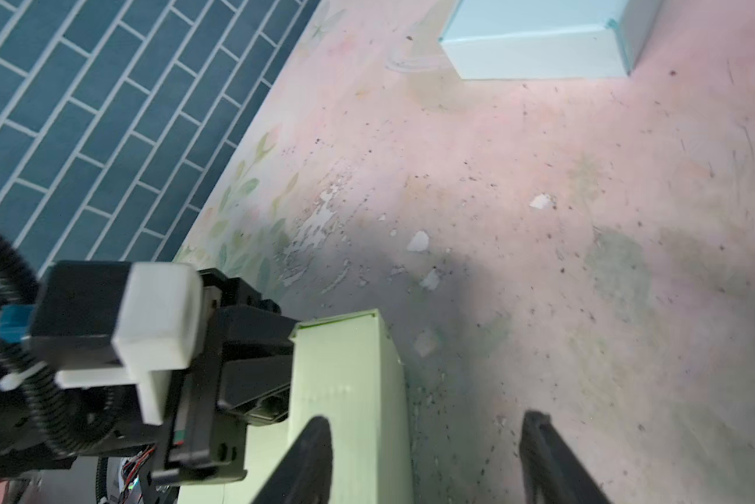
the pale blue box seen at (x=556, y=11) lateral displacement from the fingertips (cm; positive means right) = 9.5
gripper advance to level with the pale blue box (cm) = 22.9
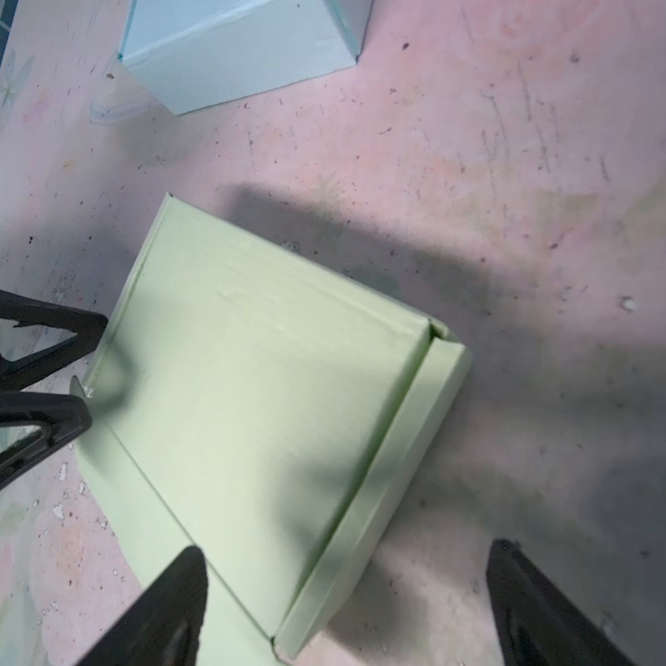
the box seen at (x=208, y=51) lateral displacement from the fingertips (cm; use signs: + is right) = -6.9
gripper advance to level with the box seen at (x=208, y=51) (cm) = 18.9
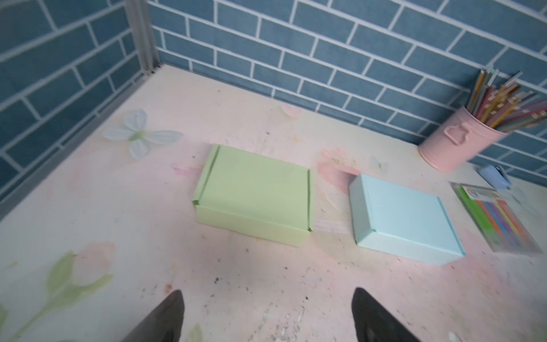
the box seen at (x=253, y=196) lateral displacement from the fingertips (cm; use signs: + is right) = -1.4
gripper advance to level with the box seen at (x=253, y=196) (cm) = 16.7
